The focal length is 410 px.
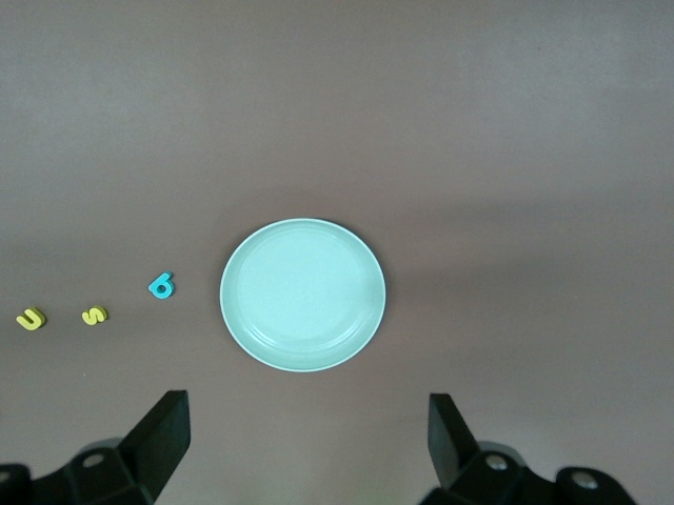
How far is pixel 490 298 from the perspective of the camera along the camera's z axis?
0.527 meters

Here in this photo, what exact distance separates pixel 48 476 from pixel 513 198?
0.499 metres

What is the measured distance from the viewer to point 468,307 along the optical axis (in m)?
0.529

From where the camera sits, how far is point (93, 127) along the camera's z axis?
446 mm

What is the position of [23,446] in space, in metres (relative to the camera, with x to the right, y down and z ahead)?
(-0.427, 0.261, 0.547)

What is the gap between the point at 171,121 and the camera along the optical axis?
449 mm

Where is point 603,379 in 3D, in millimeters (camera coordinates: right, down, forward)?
(372, 176, 568)

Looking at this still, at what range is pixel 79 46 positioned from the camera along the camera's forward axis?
424 mm

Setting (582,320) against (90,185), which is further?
(582,320)

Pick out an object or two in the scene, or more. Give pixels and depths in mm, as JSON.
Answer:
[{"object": "green plate", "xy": [302, 294], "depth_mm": 509}]

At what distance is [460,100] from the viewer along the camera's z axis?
0.460m

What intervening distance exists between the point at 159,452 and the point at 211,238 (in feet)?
1.261

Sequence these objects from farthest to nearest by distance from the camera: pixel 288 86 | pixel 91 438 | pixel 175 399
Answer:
pixel 91 438, pixel 288 86, pixel 175 399

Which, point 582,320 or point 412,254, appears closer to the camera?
point 412,254

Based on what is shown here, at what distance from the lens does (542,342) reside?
0.547 metres

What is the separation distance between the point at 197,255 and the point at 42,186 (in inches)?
7.35

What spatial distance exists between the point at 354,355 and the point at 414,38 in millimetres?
387

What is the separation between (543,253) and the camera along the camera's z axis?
1.684ft
